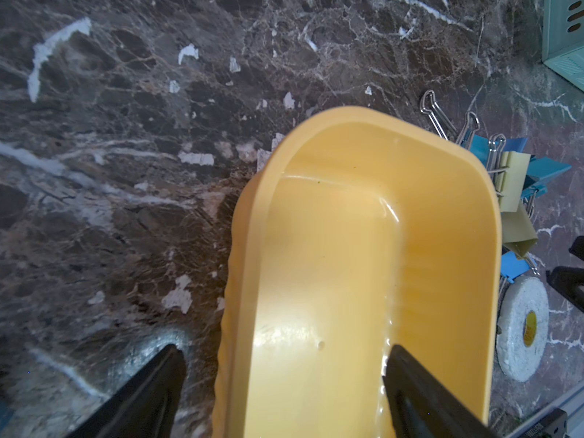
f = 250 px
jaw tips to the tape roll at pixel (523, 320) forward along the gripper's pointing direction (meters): 0.142
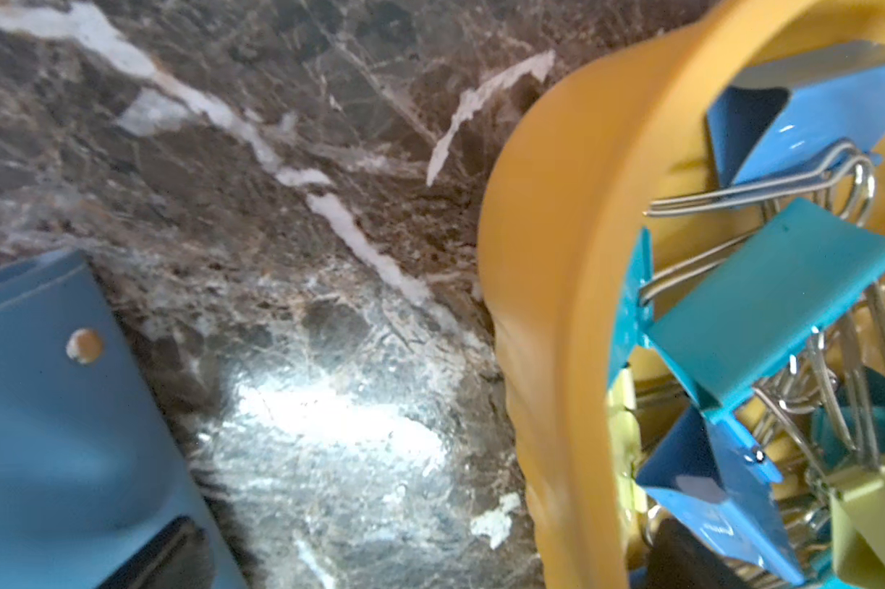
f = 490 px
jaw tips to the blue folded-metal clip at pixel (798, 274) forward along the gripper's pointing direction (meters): 0.041
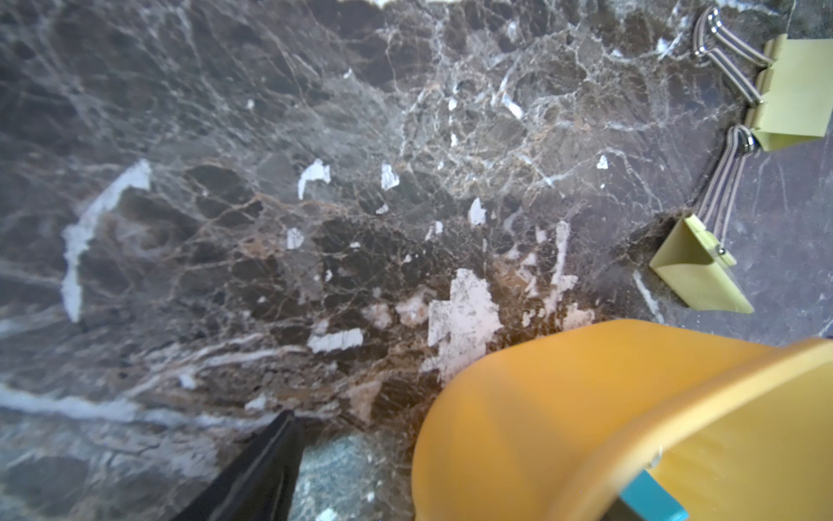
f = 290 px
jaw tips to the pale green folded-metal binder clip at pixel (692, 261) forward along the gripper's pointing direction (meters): 0.056
